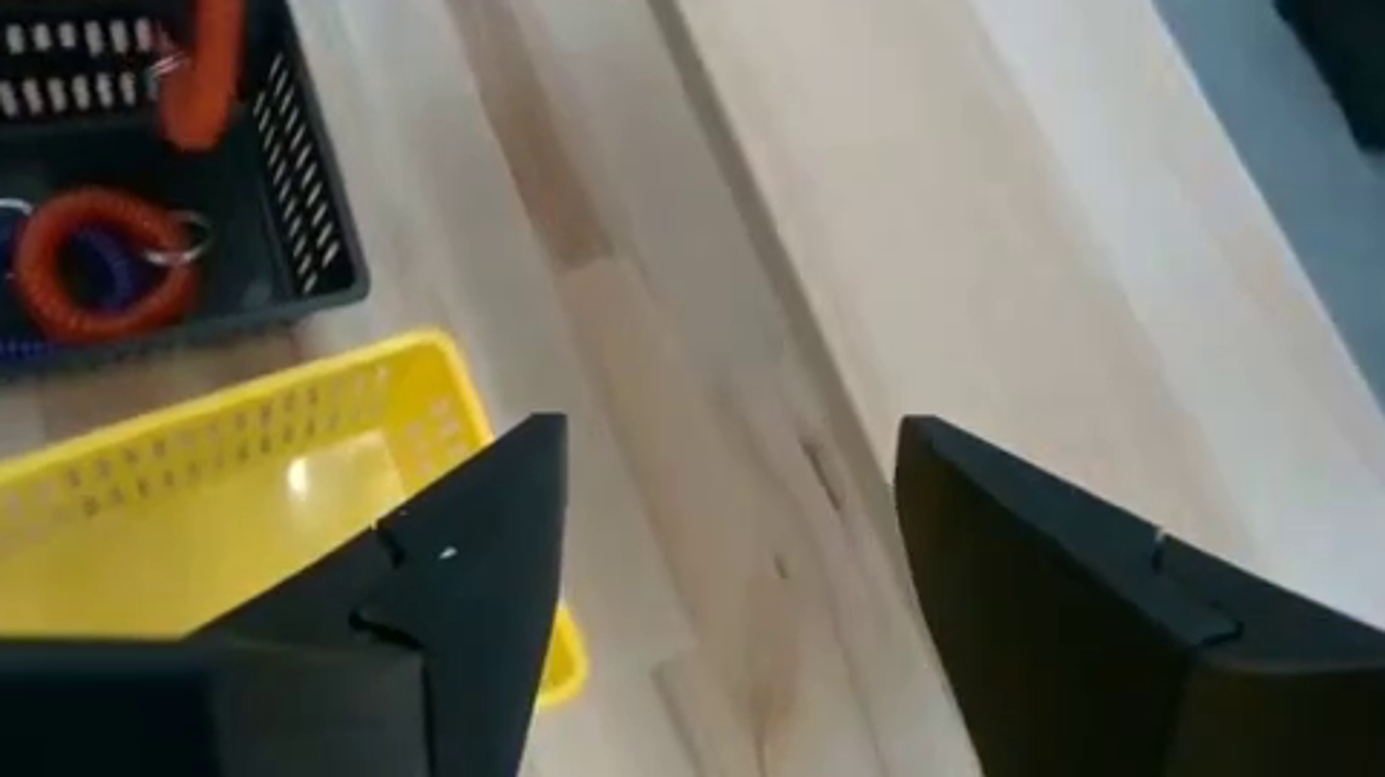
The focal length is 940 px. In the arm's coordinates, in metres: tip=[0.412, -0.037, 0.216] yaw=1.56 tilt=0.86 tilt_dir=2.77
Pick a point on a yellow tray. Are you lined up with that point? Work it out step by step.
Yellow tray: pixel (105, 536)
Going straight down, the gripper lands at: (413, 617)
Offset right in the image ≈ -0.093 m
Offset up in the image ≈ 0.019 m
Image right, in the arm's axes = (cos(yaw), sin(yaw)) = (cos(1.56), sin(1.56)) = (0.011, 1.000)
Image up, in the arm's axes = (-sin(yaw), cos(yaw)) = (-1.000, 0.011)
Move = offset right × image right + offset up × image up = -0.093 × (0.011, 1.000) + 0.019 × (-1.000, 0.011) = (-0.020, -0.093) m
Target = tip + move = (0.412, -0.037) + (-0.020, -0.093) = (0.392, -0.130) m
Length of the move = √((-0.020)² + (-0.093)²) = 0.095 m
Lined up (within 0.02 m)? 0.095 ≥ 0.02, so no
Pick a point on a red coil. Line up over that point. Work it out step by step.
Red coil: pixel (99, 205)
Going straight down, the gripper lands at: (413, 617)
Offset right in the image ≈ -0.113 m
Offset up in the image ≈ 0.117 m
Image right, in the arm's axes = (cos(yaw), sin(yaw)) = (cos(1.56), sin(1.56)) = (0.011, 1.000)
Image up, in the arm's axes = (-sin(yaw), cos(yaw)) = (-1.000, 0.011)
Move = offset right × image right + offset up × image up = -0.113 × (0.011, 1.000) + 0.117 × (-1.000, 0.011) = (-0.118, -0.112) m
Target = tip + move = (0.412, -0.037) + (-0.118, -0.112) = (0.294, -0.149) m
Length of the move = √((-0.118)² + (-0.112)²) = 0.163 m
Lined up before moving (within 0.02 m)? 0.163 ≥ 0.02, so no
